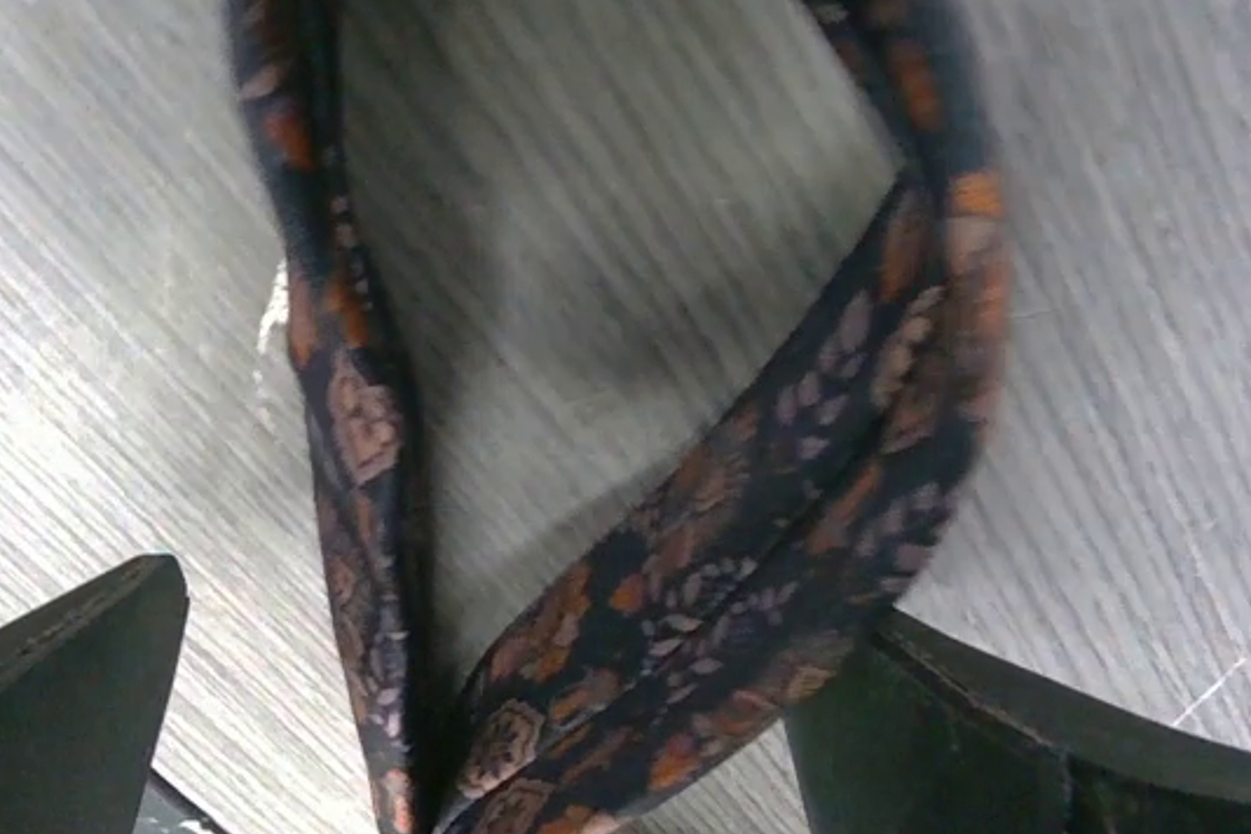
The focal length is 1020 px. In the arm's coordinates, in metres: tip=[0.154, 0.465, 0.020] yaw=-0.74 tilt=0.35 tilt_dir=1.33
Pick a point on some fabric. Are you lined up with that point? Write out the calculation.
Fabric: pixel (708, 612)
Spot straight below the gripper: (475, 546)
Error right in the picture ≈ 0.033 m
Error up in the picture ≈ 0.013 m (measured in the arm's xy plane; from this camera angle, the point appears below the landing spot)
Picture right, in the arm's axes = (cos(yaw), sin(yaw)) = (cos(-0.74), sin(-0.74)) = (0.738, -0.674)
Picture up, in the arm's axes = (-sin(yaw), cos(yaw)) = (0.674, 0.738)
Move = error right * picture right + error up * picture up = 0.033 * (0.738, -0.674) + 0.013 * (0.674, 0.738) = (0.033, -0.013) m
Goal = tip + move = (0.154, 0.465) + (0.033, -0.013) = (0.187, 0.452) m
Distance to move = sqrt(0.033^2 + (-0.013)^2) = 0.035 m
Lined up (within 0.02 m)? 0.035 >= 0.02, so no
